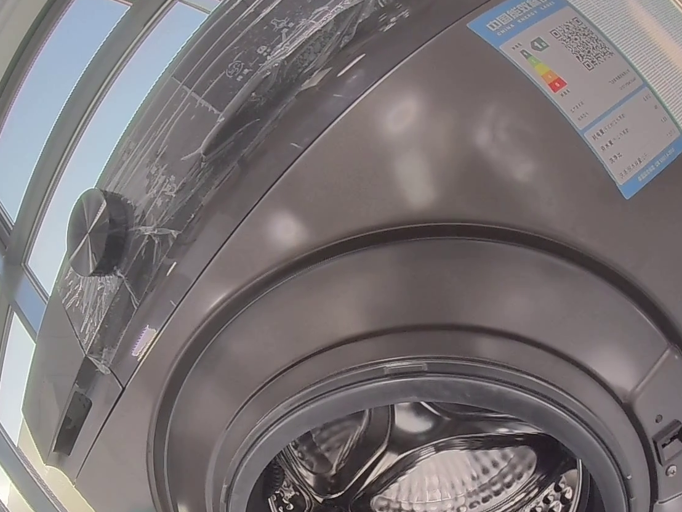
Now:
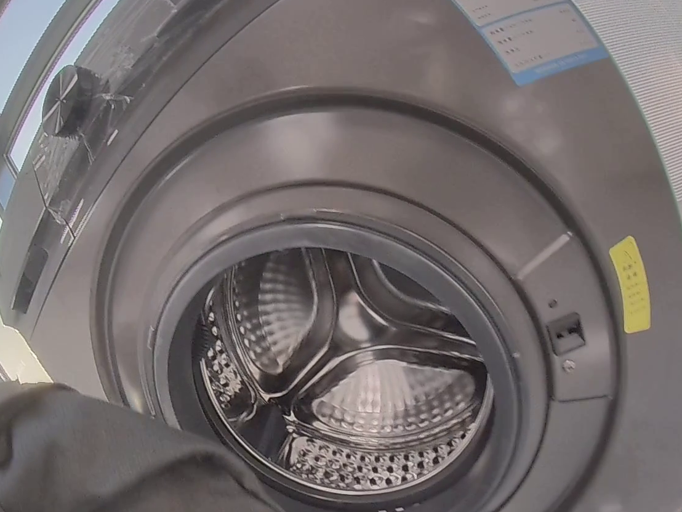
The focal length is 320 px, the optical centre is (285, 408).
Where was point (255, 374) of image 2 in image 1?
[307, 480]
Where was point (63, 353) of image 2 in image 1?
[116, 503]
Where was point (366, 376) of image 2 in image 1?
[429, 467]
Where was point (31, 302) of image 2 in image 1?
[75, 445]
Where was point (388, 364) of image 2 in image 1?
[451, 454]
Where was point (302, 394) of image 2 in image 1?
[361, 493]
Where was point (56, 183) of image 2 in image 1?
[96, 330]
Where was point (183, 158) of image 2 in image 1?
[248, 304]
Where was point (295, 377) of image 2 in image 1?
[351, 477]
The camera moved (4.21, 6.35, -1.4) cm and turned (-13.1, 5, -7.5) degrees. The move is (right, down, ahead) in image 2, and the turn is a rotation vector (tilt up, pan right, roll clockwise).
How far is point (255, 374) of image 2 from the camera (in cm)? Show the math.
Same point in image 1: (307, 480)
Lens distortion: small
With the camera's turn undone = (307, 480) rotated by (13.1, -5, 7.5) degrees = (274, 406)
Shift in y = 406 - 374 = 32 px
Pixels from centre = 406 - 408 = -2 px
Depth = (focal length × move down - pixels from centre × move ahead) / shift = (320 × 6.35 - (-2) × (-1.4)) / 32 = (2032 - 2.8) / 32 = 2029.2 / 32 = 63.4 cm
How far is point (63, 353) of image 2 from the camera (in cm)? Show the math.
Same point in image 1: (116, 503)
Lens distortion: too large to triangulate
Depth by eye ≈ 32.4 cm
